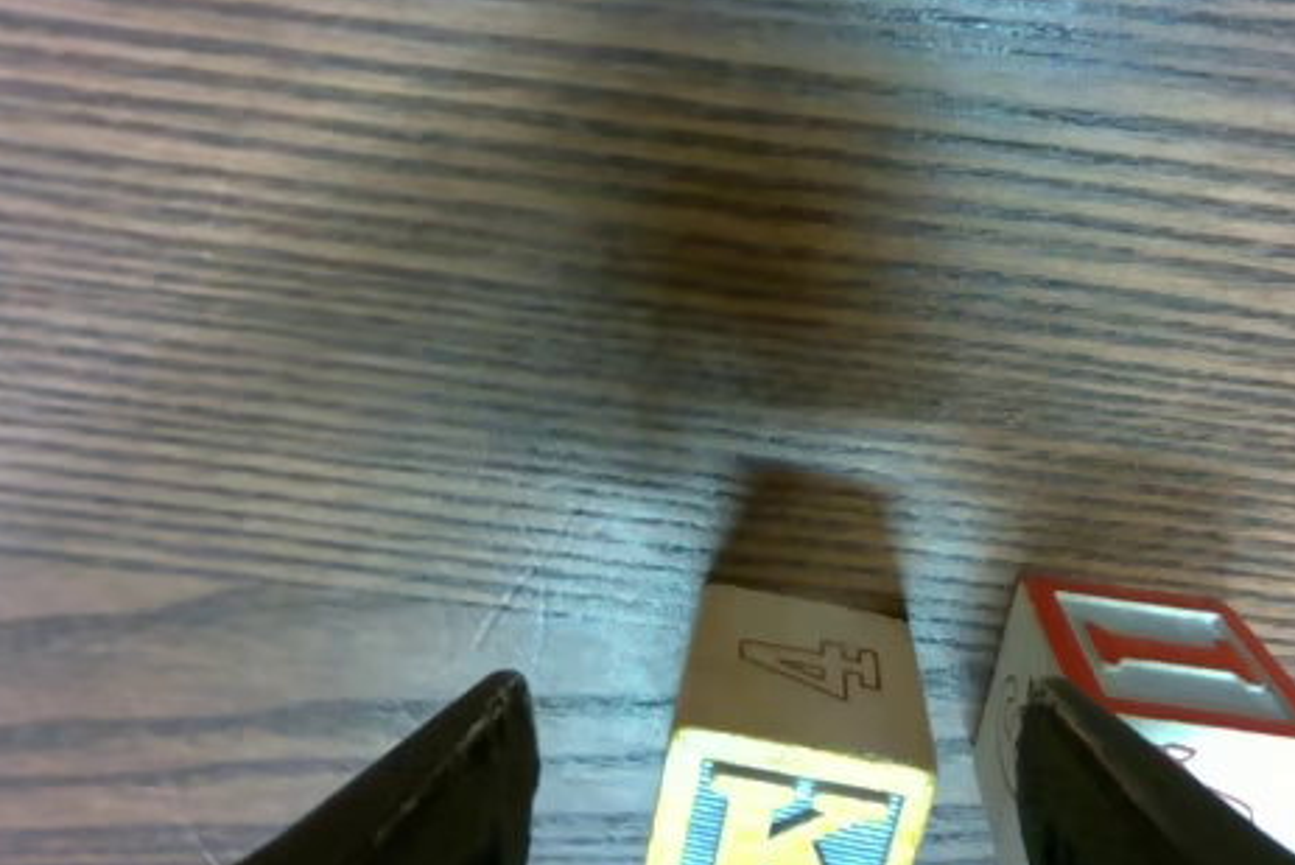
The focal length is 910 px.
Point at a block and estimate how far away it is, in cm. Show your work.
Pixel: (795, 799)
Endpoints: (672, 738), (933, 787)
Span in the image = sqrt((933 - 672)^2 + (787 - 738)^2) = 266 px
Real span ≈ 2.9 cm
Depth = focal length * real span / span in the image = 910 * 2.9 / 266 = 9.9 cm
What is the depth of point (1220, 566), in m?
0.122
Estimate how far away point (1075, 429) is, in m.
0.117
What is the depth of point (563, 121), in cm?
10.8
